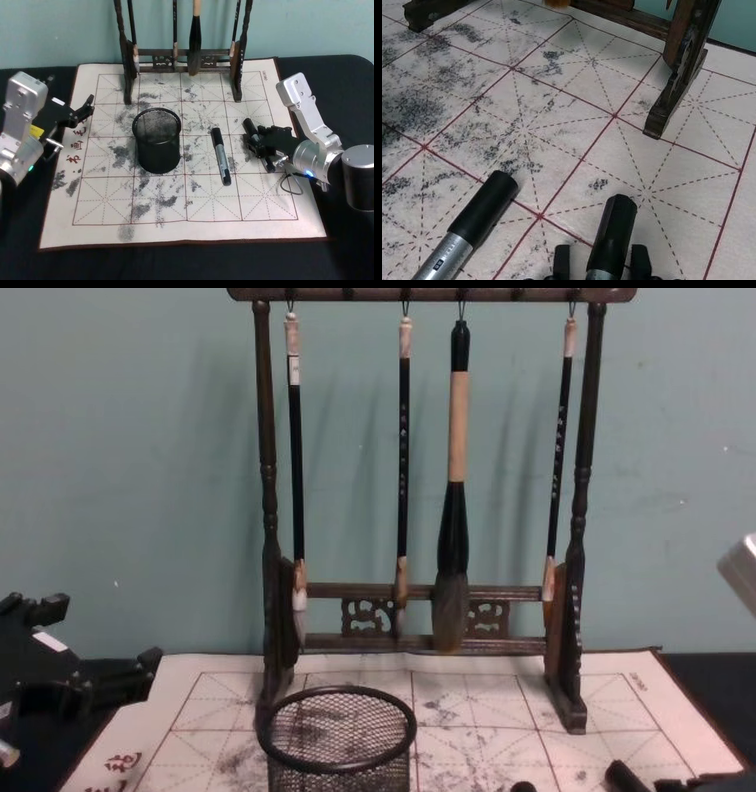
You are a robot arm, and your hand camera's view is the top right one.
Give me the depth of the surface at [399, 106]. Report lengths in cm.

26 cm

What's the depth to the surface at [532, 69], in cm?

29 cm

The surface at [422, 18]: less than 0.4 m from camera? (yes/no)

Yes

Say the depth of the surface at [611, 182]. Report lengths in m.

0.22 m

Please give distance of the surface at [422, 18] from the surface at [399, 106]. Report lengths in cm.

11 cm

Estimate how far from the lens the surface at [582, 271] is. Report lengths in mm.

181 mm

